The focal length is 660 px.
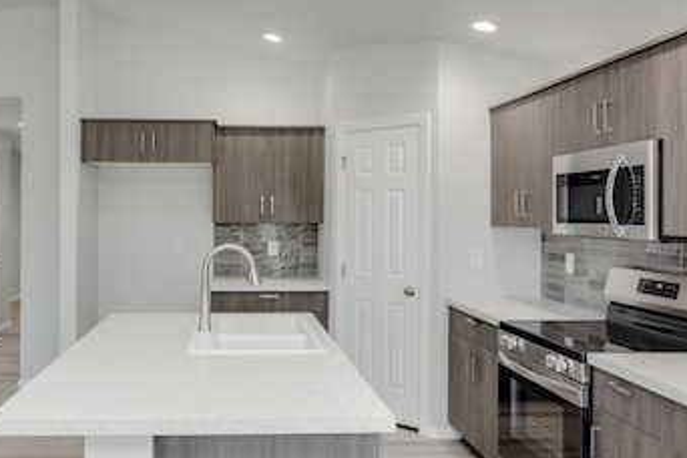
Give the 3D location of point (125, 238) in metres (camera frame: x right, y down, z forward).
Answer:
(-1.77, 0.07, 5.18)

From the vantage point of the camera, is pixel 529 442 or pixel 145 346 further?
pixel 529 442

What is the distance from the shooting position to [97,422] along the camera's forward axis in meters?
1.57

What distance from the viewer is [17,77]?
16.2ft

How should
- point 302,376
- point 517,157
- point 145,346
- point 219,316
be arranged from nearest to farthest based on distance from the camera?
point 302,376 → point 145,346 → point 219,316 → point 517,157

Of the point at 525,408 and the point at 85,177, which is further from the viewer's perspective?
the point at 85,177

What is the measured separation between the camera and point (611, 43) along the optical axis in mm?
3620

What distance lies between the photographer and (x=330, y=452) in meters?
1.86

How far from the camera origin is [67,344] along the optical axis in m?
4.36

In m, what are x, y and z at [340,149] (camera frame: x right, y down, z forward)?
(-0.04, -0.55, 4.62)

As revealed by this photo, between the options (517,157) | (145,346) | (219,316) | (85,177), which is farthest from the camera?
(85,177)

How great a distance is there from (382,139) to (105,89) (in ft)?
7.66

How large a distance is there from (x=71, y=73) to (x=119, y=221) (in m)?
1.26

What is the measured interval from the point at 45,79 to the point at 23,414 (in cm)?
410

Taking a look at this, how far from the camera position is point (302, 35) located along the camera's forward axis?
450cm

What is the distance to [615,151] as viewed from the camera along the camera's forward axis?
290 cm

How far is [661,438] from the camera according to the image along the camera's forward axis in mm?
2241

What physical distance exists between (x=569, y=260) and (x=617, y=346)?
4.10 ft

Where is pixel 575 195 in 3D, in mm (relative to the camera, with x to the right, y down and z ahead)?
(1055, -156, 3235)

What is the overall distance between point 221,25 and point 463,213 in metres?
2.14

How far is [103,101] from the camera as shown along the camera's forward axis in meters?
5.12

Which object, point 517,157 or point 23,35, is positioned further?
point 23,35

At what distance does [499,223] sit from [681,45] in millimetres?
1717
